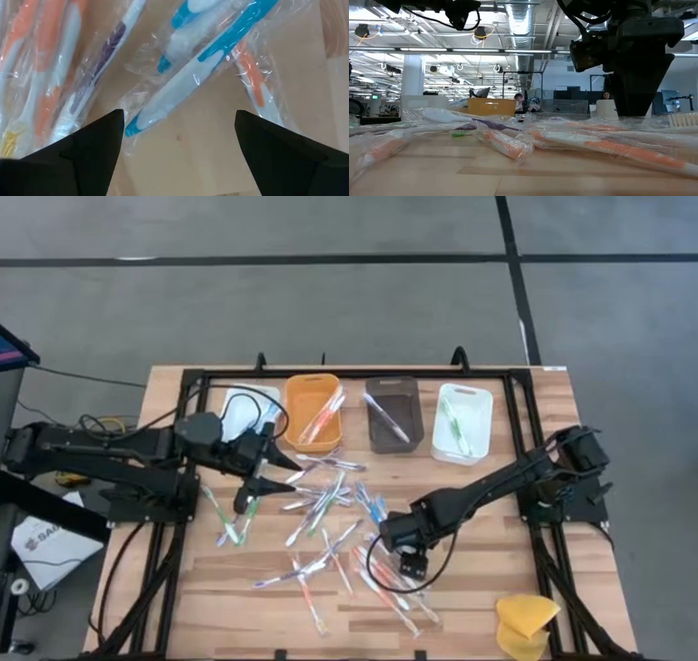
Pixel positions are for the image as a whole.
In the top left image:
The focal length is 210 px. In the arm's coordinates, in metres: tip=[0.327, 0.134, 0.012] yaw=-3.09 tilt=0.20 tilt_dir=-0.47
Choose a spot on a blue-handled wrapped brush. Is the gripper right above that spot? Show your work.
Blue-handled wrapped brush: at (212, 63)
Going straight down, the gripper lands at: (183, 103)
Offset right in the image ≈ 0.015 m
Offset up in the image ≈ 0.028 m
Image right, in the arm's axes = (cos(yaw), sin(yaw)) = (cos(-3.09), sin(-3.09)) = (-0.999, -0.052)
Image up, in the arm's axes = (-sin(yaw), cos(yaw)) = (0.052, -0.999)
Move = offset right × image right + offset up × image up = 0.015 × (-0.999, -0.052) + 0.028 × (0.052, -0.999) = (-0.014, -0.029) m
New position = tip + move = (0.327, 0.134) + (-0.014, -0.029) = (0.313, 0.105) m
Length of the move = √((-0.014)² + (-0.029)²) = 0.032 m
Lined up (within 0.02 m)? 0.032 ≥ 0.02, so no
